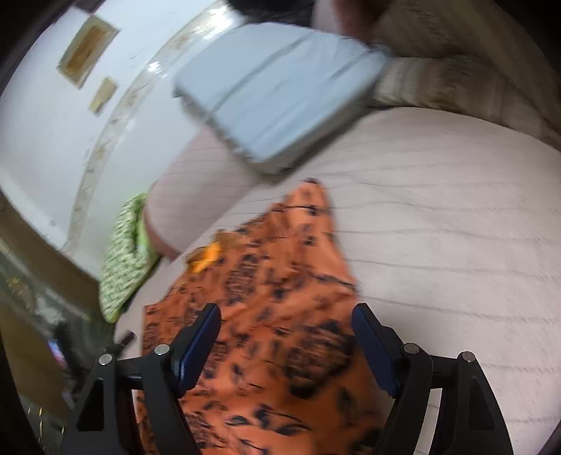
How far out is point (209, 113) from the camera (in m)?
0.39

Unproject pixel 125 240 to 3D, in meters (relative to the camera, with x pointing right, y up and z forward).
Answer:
(-0.582, 0.016, 0.640)

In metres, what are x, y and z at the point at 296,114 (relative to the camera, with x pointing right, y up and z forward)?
(0.024, 0.236, 0.338)

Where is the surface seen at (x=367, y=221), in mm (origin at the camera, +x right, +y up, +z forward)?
(100, 28, 242)

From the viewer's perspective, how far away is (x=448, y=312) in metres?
0.13

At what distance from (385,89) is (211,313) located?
0.47 meters

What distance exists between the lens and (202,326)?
85 mm

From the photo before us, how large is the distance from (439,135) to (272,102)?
0.30 meters

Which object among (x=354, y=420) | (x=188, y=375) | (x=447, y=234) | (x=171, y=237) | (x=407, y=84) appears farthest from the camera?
(x=171, y=237)

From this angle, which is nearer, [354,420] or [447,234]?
[354,420]

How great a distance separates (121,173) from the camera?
68.6cm

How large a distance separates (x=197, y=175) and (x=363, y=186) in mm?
428

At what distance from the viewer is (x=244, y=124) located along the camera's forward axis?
1.206 ft

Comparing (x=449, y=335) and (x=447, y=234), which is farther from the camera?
(x=447, y=234)

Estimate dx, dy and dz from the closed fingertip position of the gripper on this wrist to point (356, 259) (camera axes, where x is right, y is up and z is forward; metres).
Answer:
(0.076, 0.022, 0.091)

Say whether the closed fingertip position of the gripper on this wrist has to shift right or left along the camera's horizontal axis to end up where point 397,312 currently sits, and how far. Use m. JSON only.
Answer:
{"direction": "right", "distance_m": 0.097}

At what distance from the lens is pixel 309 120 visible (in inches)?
13.28

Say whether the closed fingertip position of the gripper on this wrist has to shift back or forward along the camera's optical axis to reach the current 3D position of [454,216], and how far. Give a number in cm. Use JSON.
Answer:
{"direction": "forward", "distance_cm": 3.7}

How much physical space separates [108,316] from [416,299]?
43.03 inches

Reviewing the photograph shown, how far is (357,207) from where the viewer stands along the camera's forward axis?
266 millimetres

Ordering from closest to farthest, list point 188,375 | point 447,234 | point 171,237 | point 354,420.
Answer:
point 188,375
point 354,420
point 447,234
point 171,237

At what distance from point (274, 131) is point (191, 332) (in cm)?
36.8

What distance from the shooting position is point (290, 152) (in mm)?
376

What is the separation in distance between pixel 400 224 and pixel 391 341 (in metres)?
0.17

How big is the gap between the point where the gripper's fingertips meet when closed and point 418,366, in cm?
8.7

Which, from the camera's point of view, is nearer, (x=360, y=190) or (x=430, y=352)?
(x=430, y=352)

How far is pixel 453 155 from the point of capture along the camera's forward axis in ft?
0.65
